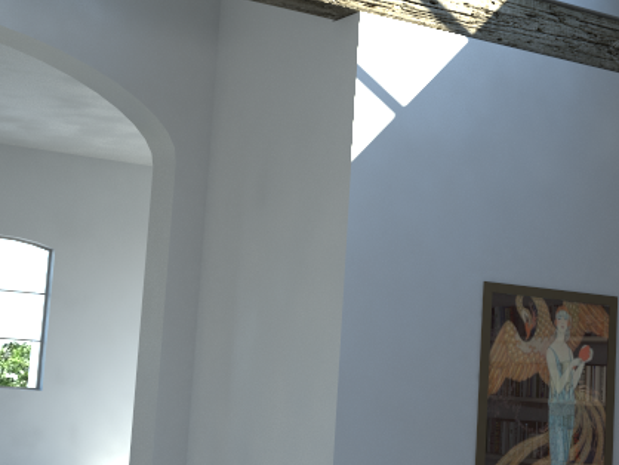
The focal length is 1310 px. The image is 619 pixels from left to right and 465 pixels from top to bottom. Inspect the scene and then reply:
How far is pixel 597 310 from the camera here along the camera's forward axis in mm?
5663

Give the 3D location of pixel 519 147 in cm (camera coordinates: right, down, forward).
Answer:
(88, -36, 551)

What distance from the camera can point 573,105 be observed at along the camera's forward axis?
18.6ft

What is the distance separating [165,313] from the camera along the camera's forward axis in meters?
6.02

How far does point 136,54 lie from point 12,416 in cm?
563

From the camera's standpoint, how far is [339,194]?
5121mm

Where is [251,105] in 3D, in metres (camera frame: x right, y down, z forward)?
(-0.26, -0.57, 5.87)

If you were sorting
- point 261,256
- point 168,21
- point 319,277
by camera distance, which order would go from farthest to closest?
point 168,21 > point 261,256 > point 319,277

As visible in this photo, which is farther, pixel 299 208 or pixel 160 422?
pixel 160 422

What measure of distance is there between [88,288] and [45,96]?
2.71 metres

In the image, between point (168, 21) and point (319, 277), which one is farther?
point (168, 21)

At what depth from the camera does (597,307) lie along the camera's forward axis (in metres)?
5.66

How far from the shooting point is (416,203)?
5219mm

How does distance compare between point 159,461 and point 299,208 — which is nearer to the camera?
point 299,208

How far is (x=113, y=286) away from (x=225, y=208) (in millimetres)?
5616

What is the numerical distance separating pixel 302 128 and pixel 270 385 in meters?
1.07

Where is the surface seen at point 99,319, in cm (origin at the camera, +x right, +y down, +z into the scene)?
(-179, 74, 1133)

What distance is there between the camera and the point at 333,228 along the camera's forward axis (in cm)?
513

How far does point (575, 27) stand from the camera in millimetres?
5738

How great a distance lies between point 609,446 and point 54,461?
6470mm

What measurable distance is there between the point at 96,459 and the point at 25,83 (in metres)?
3.92

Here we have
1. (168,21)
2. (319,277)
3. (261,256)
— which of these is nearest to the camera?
(319,277)

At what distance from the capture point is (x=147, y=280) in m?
6.23
